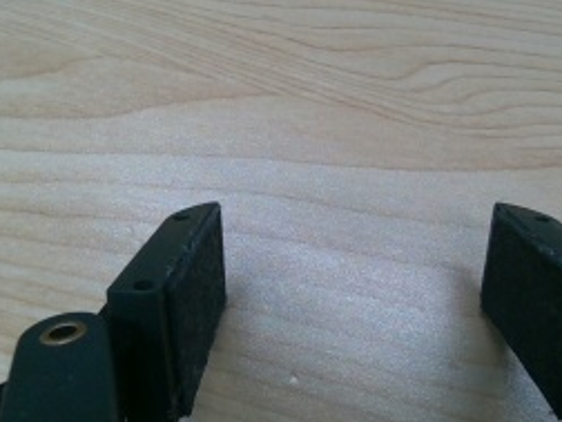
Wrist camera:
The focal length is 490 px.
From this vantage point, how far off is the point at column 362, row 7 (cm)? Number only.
15.6

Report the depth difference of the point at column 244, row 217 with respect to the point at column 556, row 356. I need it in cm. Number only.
5.0

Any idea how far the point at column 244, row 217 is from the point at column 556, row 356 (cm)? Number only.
7.4

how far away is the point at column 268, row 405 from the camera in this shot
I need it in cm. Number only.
9.7

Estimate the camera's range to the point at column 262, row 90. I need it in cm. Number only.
14.0

